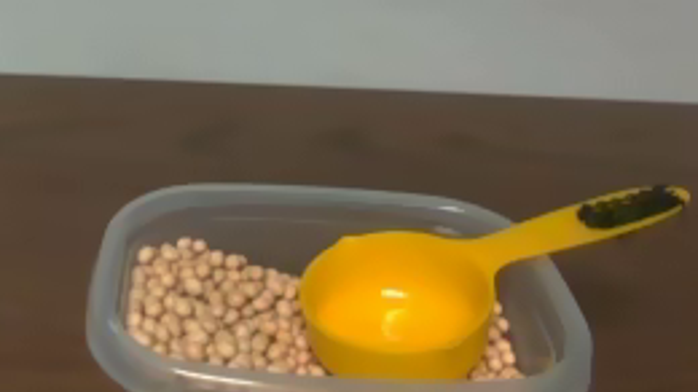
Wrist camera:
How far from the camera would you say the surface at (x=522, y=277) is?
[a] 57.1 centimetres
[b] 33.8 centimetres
[b] 33.8 centimetres
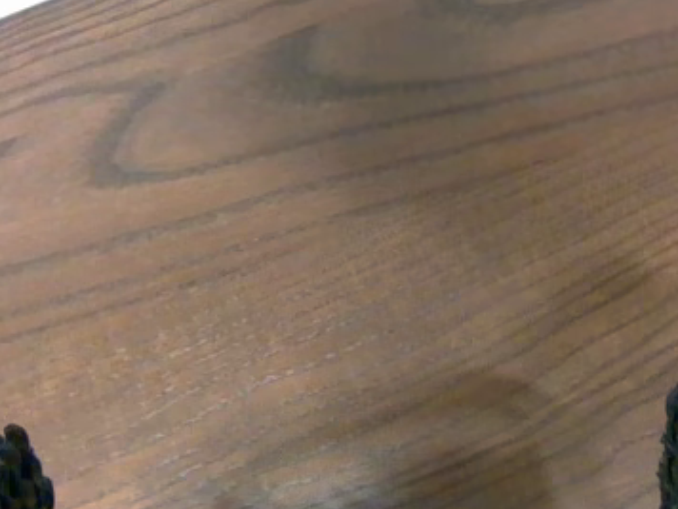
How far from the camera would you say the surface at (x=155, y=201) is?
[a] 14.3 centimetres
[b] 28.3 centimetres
[b] 28.3 centimetres
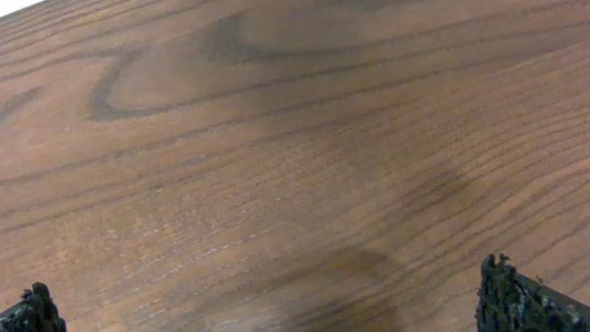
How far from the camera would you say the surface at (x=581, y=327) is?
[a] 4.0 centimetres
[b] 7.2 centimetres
[b] 7.2 centimetres
